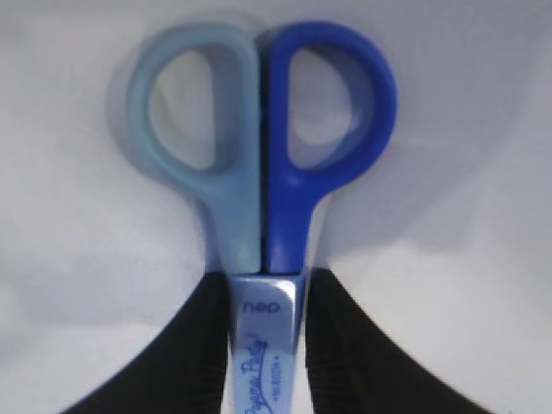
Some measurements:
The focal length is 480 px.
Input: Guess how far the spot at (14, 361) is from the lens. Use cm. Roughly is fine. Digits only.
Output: 13
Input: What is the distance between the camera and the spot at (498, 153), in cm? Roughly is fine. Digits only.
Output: 10
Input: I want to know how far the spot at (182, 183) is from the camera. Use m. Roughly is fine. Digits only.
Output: 0.10
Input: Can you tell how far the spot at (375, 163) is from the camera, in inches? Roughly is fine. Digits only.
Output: 4
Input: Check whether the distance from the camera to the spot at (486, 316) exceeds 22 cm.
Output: no
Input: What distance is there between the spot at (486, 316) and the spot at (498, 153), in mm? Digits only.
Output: 46
